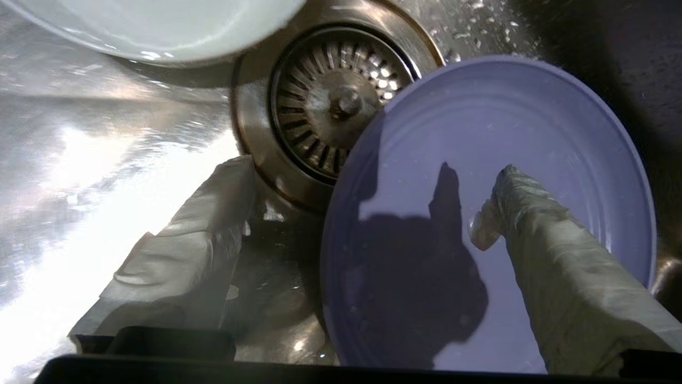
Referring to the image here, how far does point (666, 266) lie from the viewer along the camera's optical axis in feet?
0.769

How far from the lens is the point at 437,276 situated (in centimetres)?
18.3

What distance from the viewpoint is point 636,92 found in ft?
0.613

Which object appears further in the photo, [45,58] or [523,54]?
[523,54]

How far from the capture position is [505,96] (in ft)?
0.588

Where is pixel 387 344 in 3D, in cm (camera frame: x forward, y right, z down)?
(17.2, 2.2, 7.6)

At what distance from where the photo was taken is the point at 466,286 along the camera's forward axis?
18.7 centimetres

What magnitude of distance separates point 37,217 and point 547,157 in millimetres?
250

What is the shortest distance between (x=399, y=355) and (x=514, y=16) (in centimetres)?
19.7

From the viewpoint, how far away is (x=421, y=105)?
0.168m

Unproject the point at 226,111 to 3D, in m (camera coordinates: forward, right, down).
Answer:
(0.163, -0.055, -0.039)

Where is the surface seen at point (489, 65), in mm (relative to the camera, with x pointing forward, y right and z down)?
(168, 72, -63)

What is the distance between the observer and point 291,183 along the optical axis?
0.562ft

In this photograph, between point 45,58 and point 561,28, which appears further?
point 561,28

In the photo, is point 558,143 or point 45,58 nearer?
point 45,58

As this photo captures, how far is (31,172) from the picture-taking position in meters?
0.138

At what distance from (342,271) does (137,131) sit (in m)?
0.112

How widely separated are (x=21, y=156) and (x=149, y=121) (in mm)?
49

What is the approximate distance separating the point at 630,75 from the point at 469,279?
14.0 centimetres

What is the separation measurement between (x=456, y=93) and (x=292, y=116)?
83mm

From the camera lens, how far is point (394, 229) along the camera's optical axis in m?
0.176
